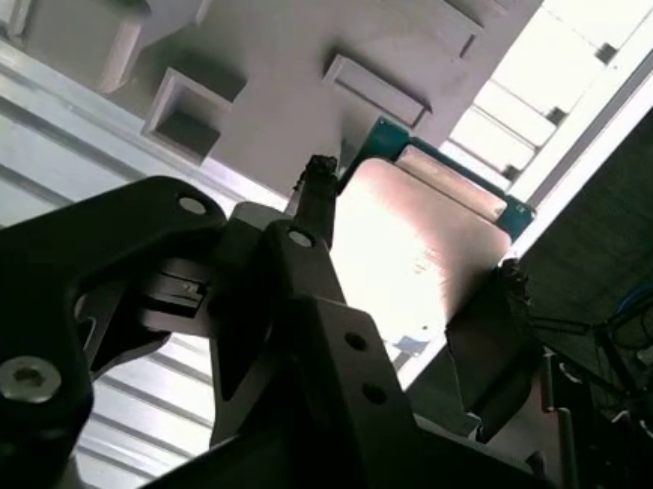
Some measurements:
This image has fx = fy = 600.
Judging by eye, point [115, 262] is 88 millimeters from the camera.
The image puts point [519, 354] at a depth of 120 millimeters.
Measured from the camera, point [271, 366] is 90 millimeters away.
The vector from point [402, 232] to point [115, 262] has a length of 70 millimeters.
Looking at point [182, 378] and point [498, 128], the one further back is point [182, 378].
The distance of point [498, 128] from point [461, 378] is about 229 millimeters.
From where the picture was taken, point [402, 232] is about 139 millimeters away.
Measured point to point, point [182, 378] and point [271, 366] are 364 millimeters apart.
